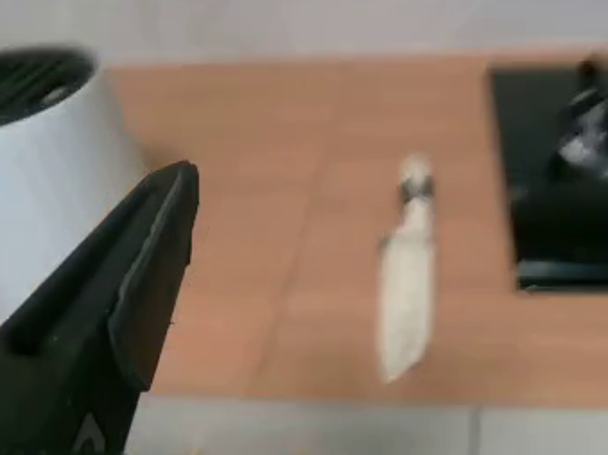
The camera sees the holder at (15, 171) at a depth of 39.9 centimetres.
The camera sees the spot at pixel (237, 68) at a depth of 82.5 centimetres.
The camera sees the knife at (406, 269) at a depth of 47.5 centimetres.
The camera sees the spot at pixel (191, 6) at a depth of 89.8 centimetres.
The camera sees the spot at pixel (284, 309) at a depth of 48.3 centimetres.
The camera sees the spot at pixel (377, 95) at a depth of 71.8 centimetres.
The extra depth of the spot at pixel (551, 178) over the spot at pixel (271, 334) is 8.1 centimetres.
